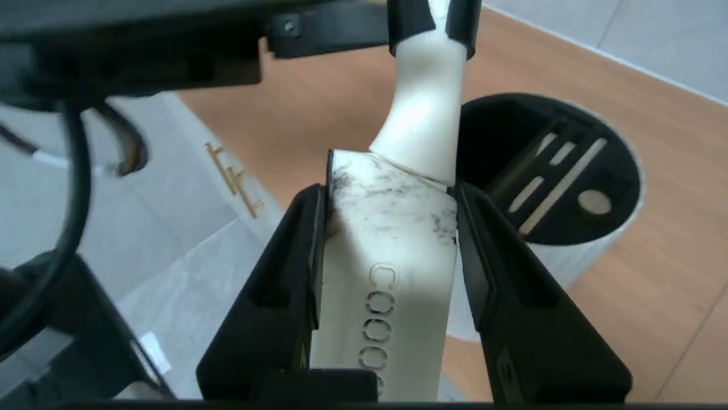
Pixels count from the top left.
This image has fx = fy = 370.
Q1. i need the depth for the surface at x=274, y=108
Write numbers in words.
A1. six hundred forty-one millimetres

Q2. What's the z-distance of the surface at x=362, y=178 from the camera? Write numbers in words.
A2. one hundred thirty millimetres

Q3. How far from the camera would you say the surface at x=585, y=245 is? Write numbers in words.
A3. two hundred thirty-three millimetres

